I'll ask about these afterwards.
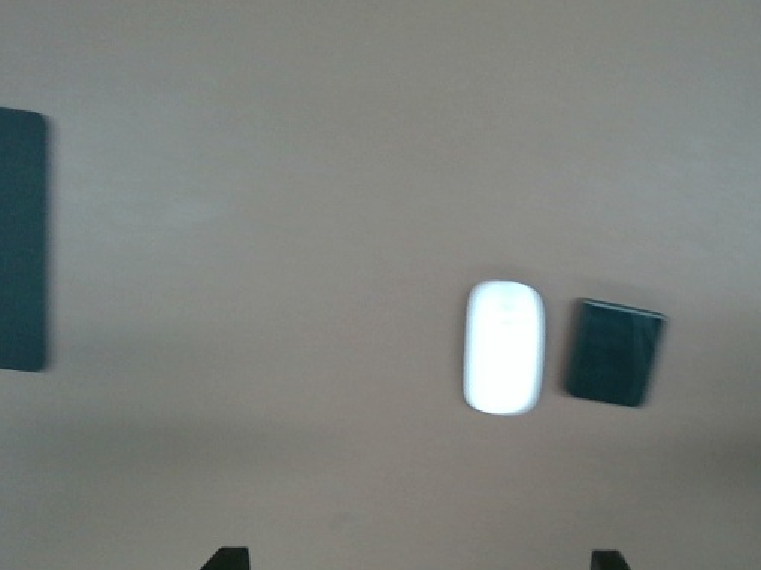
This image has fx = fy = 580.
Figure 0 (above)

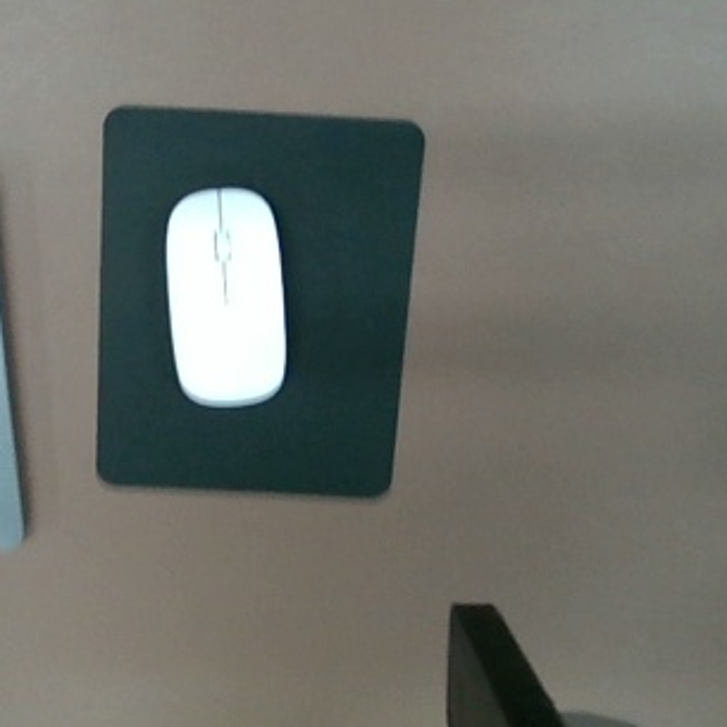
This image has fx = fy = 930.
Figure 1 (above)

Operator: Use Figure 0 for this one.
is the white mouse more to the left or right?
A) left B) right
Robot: B
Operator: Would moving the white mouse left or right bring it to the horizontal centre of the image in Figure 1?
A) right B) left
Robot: A
